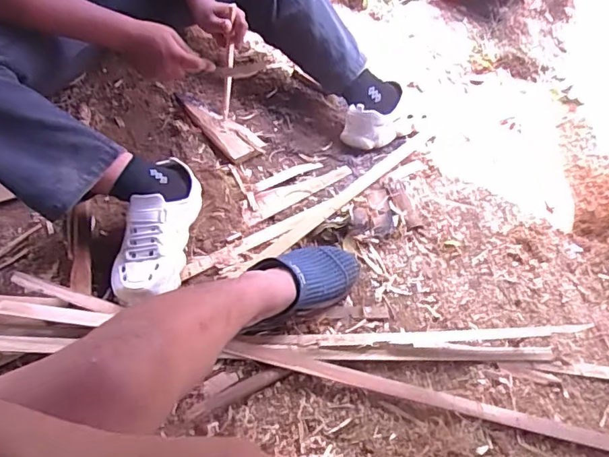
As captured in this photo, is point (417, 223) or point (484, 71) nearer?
point (417, 223)

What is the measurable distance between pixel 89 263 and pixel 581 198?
38.61 inches

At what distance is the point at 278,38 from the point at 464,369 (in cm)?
74.4

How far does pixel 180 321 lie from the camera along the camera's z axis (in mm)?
464

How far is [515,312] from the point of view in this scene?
2.868 ft

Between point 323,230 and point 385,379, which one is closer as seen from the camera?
point 385,379

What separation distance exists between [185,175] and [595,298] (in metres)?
0.751

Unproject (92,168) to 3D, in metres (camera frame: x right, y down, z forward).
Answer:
(-0.319, -0.091, 0.755)

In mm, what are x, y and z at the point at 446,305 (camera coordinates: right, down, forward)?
(243, 132, 873)

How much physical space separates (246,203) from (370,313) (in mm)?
304

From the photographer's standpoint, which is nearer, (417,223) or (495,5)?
(417,223)

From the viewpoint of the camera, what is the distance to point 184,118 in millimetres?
1040

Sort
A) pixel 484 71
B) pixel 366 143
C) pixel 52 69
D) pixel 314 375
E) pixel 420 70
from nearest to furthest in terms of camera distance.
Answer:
1. pixel 314 375
2. pixel 52 69
3. pixel 366 143
4. pixel 420 70
5. pixel 484 71

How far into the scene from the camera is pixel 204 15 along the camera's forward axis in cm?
95.2

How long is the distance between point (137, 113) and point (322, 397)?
0.691 m

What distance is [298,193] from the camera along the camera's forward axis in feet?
3.225

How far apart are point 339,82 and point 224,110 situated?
0.248 metres

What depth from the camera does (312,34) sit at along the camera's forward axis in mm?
1024

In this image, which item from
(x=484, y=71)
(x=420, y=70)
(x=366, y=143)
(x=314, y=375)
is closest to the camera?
(x=314, y=375)

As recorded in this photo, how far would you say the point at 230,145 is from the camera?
39.49 inches

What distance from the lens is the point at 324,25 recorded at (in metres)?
1.091

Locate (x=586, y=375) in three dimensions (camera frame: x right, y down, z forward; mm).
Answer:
(448, 233, 817)

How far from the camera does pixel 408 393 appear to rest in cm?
76.3
